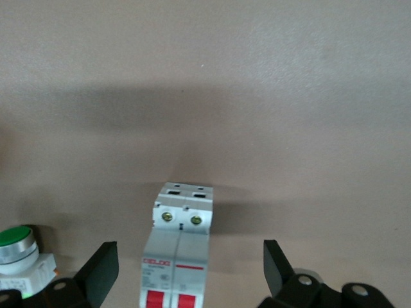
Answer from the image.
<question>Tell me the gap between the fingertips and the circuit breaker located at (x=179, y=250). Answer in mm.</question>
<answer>around 19 millimeters</answer>
